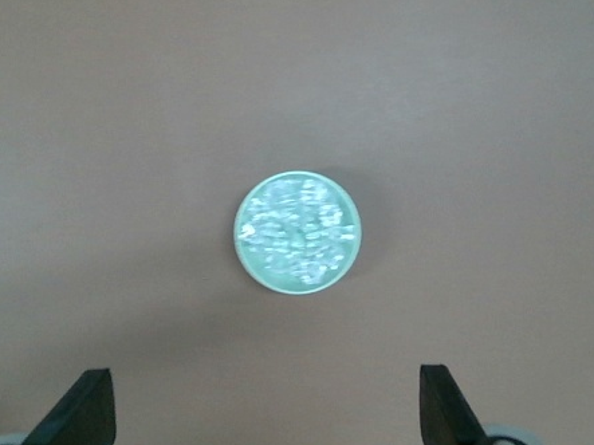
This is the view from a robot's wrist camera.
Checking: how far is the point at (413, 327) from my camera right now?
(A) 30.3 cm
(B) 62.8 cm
B
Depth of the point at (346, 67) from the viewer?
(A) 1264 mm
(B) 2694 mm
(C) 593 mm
C
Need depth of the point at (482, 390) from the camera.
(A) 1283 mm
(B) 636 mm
B
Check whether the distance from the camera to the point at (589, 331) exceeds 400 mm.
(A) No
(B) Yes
B
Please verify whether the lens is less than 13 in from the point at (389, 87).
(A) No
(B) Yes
A
